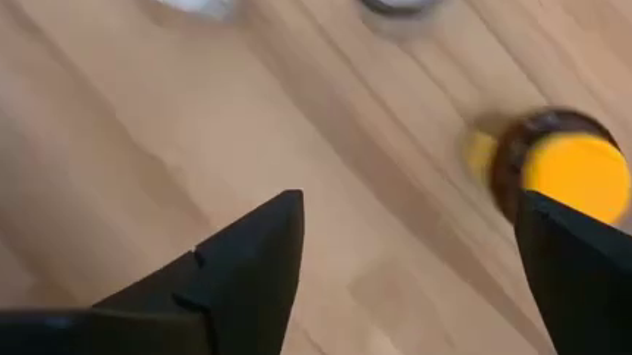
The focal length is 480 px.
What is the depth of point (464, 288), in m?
0.365
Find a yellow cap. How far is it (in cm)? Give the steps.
Pixel: (577, 172)
Endpoints: (533, 150), (631, 192)
Size in pixels = √((631 - 533)² + (192 - 150)²) = 107 px
Actual size ≈ 4.8 cm
Depth = focal length · actual size / size in pixels = 480 · 4.8 / 107 = 21.5 cm
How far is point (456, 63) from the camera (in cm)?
35.6
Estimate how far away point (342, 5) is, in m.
0.357
